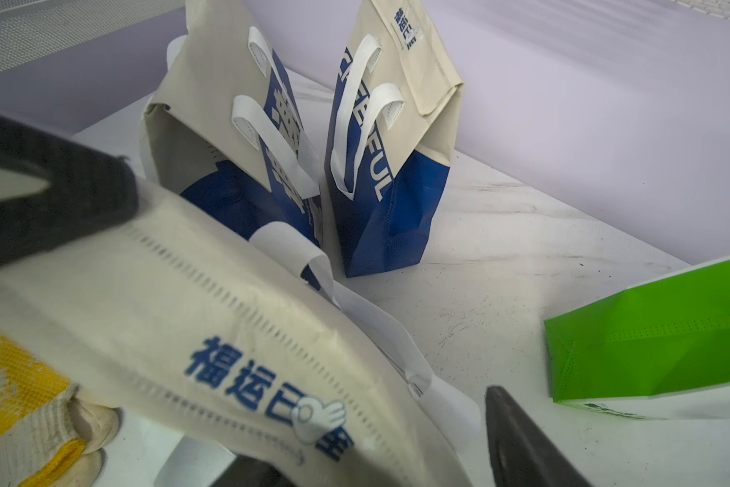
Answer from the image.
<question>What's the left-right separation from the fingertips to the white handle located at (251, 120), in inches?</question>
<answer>Left: 4.2in.</answer>
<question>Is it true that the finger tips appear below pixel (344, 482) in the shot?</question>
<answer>No.</answer>
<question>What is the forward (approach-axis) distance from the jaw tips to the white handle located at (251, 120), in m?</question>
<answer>0.157m.</answer>
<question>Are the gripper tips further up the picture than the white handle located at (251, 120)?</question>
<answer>No.</answer>
